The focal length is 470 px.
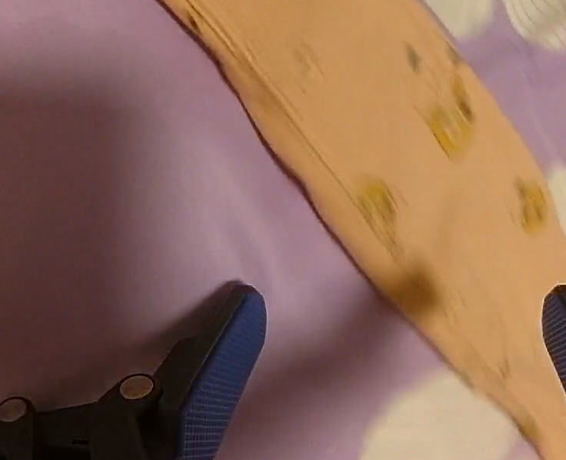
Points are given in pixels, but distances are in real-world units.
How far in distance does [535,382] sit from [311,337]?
0.123 m

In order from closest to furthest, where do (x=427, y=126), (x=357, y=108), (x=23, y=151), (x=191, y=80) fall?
(x=23, y=151), (x=191, y=80), (x=357, y=108), (x=427, y=126)

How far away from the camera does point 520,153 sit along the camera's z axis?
0.662ft

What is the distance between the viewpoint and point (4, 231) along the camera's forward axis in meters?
0.087

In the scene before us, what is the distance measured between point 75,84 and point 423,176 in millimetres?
113

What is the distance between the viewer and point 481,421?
166mm

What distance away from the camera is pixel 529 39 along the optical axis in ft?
0.736

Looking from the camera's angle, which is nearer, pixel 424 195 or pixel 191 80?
pixel 191 80

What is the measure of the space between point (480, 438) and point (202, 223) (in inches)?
5.32

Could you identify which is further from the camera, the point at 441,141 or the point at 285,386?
the point at 441,141

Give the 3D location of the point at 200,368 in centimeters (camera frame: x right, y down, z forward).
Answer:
(-1.6, 2.6, 8.7)

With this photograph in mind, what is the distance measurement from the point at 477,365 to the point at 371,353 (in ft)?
0.171

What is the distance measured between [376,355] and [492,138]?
4.36 inches

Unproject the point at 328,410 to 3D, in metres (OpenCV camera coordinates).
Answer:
(0.010, 0.051, 0.127)

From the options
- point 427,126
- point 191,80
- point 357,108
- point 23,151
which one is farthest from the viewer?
point 427,126

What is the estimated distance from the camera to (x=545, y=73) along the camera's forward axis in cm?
22.6

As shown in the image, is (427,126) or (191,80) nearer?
(191,80)

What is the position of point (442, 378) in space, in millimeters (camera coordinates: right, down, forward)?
(53, 53, 155)

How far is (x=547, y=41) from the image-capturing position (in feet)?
0.738

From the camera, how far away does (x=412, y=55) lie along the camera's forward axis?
160 millimetres

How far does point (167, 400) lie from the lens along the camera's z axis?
8.0cm

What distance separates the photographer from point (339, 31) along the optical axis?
0.138m

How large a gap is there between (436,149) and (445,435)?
0.104 metres
